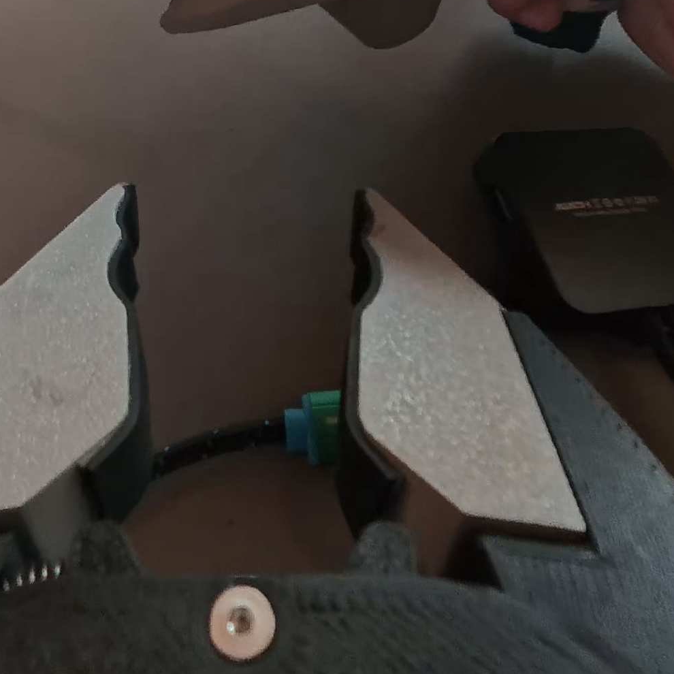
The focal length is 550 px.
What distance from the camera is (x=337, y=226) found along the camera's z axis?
18.5 cm

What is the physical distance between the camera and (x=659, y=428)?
6.98 inches

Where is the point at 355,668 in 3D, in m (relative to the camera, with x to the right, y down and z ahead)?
(0.001, 0.027, 0.054)

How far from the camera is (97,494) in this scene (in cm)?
7.0

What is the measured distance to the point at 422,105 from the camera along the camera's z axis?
202 mm

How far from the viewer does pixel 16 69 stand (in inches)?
7.49

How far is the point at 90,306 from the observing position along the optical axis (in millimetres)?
87

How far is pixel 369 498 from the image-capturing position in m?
0.079

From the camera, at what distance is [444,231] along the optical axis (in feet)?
0.619

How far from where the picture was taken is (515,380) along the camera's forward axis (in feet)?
0.284

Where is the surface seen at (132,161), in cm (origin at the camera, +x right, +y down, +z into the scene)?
(-7.5, -6.5, 18.4)
